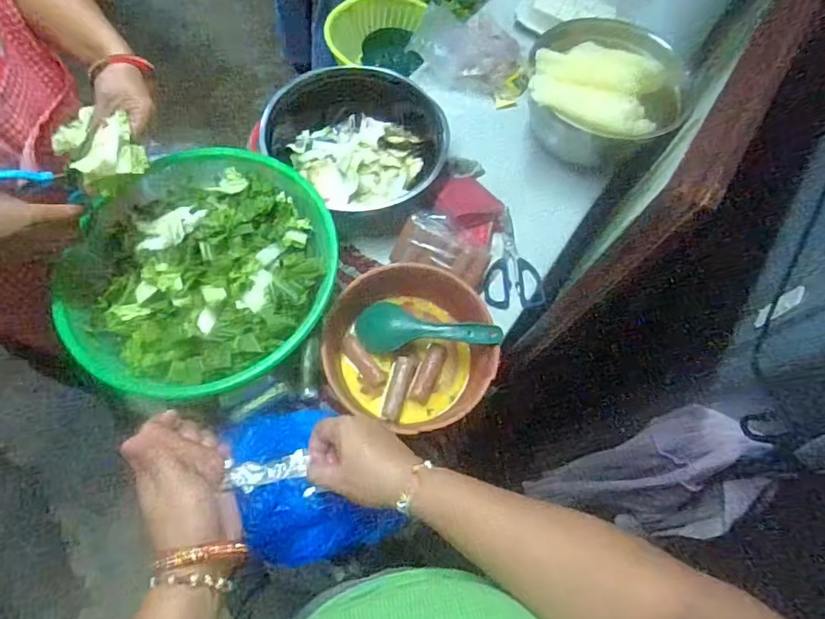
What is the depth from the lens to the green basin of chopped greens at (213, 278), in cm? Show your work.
Edge pixels: (51, 279), (336, 279)
Actual size across the view ≈ 35.3 cm
Apparent size = 336 − 51 = 285 px
Focal length ≈ 520 px
Distance = focal length × actual size / apparent size = 520 × 35.3 / 285 = 64.4 cm
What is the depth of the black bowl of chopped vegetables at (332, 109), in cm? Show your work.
Edge pixels: (298, 76), (426, 207)
Actual size across the view ≈ 29.3 cm
Apparent size = √((426 − 298)² + (207 − 76)²) = 183 px
Distance = focal length × actual size / apparent size = 520 × 29.3 / 183 = 83.3 cm
